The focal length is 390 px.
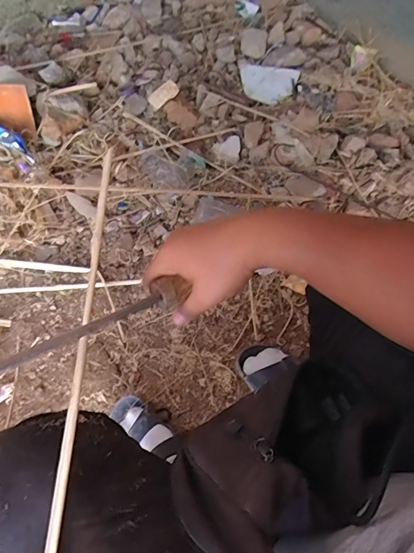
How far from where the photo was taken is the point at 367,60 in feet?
3.624

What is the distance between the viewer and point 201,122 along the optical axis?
1015 millimetres

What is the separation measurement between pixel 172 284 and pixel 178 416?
0.458 meters

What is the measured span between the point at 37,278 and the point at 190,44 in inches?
31.66

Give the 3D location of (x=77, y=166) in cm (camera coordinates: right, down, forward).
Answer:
(-31.2, -26.5, 94.6)

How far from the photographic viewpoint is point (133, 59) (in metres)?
1.126

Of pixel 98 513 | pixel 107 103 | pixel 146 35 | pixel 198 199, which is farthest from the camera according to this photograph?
pixel 146 35

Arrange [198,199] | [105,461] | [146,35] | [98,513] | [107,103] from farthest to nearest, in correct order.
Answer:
[146,35] > [107,103] > [198,199] > [105,461] > [98,513]

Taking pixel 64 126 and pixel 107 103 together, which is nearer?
pixel 64 126

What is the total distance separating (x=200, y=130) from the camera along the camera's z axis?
1016 millimetres

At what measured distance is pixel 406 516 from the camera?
0.263m

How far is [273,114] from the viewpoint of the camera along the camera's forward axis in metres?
1.048

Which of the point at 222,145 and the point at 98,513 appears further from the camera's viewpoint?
the point at 222,145

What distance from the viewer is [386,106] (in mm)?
1029

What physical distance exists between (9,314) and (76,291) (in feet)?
0.497

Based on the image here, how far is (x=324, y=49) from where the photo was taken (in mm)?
1183

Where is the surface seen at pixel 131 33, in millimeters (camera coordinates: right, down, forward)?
(-225, -721, 1163)

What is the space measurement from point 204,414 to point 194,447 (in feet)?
1.311

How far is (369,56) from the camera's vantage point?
1098 mm

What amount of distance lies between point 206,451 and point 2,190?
0.816 meters

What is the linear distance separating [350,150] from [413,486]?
80.4 cm

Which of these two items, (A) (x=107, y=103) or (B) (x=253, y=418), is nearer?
(B) (x=253, y=418)

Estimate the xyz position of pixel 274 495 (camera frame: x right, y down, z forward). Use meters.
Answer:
(0.045, 0.147, 0.263)
